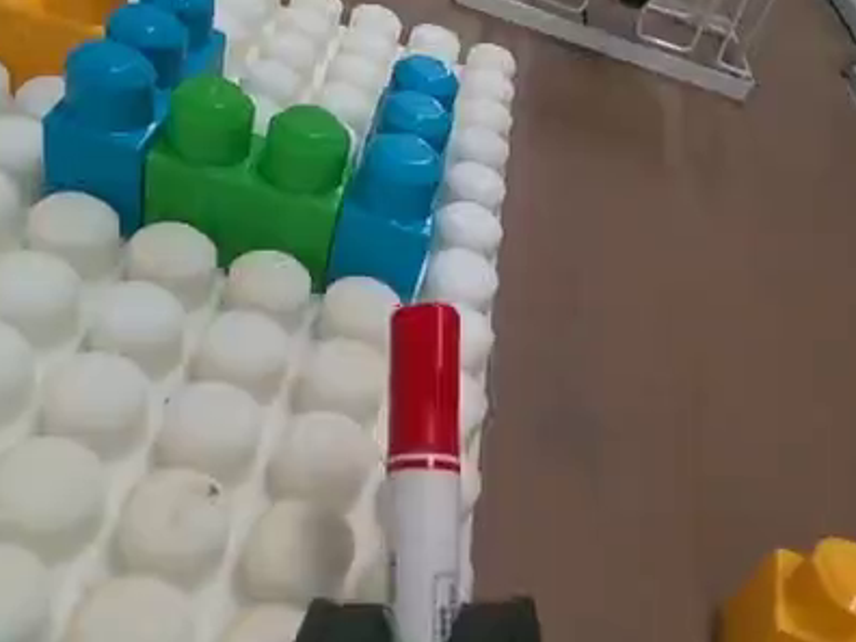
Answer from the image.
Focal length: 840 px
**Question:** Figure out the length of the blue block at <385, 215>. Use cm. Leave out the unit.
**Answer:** 4.8

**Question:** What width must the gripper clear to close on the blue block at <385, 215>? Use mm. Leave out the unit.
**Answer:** 30

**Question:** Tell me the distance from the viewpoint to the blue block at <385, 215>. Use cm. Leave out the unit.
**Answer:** 27.4

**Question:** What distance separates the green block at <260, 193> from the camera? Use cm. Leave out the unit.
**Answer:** 26.8

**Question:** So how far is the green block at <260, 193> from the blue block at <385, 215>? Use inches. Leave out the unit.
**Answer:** 1.6

